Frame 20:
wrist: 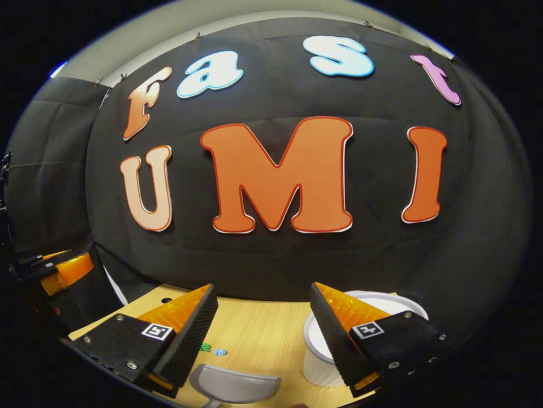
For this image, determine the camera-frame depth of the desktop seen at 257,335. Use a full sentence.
The desktop seen at 257,335 appears at a camera distance of 41.0cm.
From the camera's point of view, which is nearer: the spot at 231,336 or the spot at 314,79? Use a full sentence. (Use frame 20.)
Of the two, the spot at 231,336 and the spot at 314,79, the one nearest the camera is the spot at 314,79.
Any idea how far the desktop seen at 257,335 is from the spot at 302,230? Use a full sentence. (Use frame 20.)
The 3D distance between the desktop seen at 257,335 and the spot at 302,230 comes to 39.5cm.
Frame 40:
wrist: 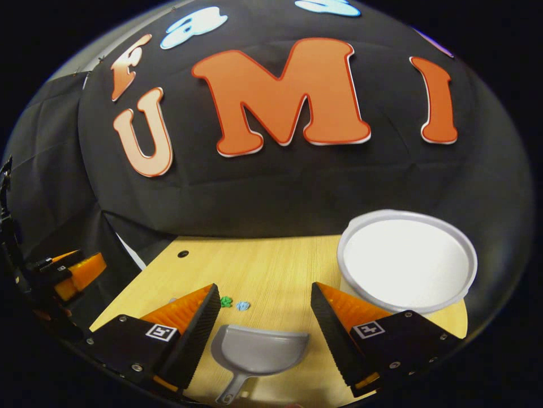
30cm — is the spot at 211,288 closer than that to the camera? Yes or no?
Yes.
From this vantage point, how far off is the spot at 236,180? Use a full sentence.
Looking through the camera, the spot at 236,180 is about 43.0cm away.
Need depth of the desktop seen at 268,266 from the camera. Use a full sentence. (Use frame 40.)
In camera coordinates, the desktop seen at 268,266 has a depth of 52.2cm.
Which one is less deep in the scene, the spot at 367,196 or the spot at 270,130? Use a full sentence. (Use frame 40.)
From the camera's viewpoint, the closer of the spot at 367,196 and the spot at 270,130 is the spot at 270,130.
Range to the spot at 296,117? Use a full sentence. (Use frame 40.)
Looking through the camera, the spot at 296,117 is about 30.7cm away.
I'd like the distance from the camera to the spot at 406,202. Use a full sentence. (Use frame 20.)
The spot at 406,202 has a depth from the camera of 35.3cm.
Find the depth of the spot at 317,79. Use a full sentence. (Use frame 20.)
The spot at 317,79 has a depth from the camera of 33.1cm.
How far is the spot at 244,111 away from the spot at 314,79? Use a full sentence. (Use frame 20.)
The segment joining the spot at 244,111 and the spot at 314,79 has a length of 20.2cm.
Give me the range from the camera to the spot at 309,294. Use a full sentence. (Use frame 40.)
The z-distance from the camera to the spot at 309,294 is 39.5cm.
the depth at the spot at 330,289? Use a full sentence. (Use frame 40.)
From where the picture was taken, the spot at 330,289 is about 12.2cm away.
